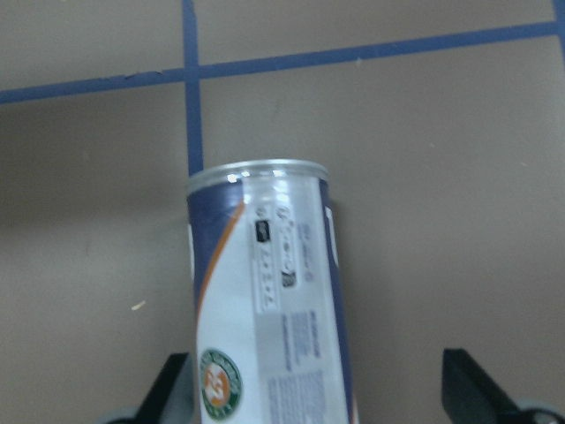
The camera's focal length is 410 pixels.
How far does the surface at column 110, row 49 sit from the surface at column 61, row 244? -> about 133 millimetres
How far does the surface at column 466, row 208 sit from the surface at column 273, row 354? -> about 147 millimetres
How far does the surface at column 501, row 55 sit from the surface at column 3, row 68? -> about 330 millimetres
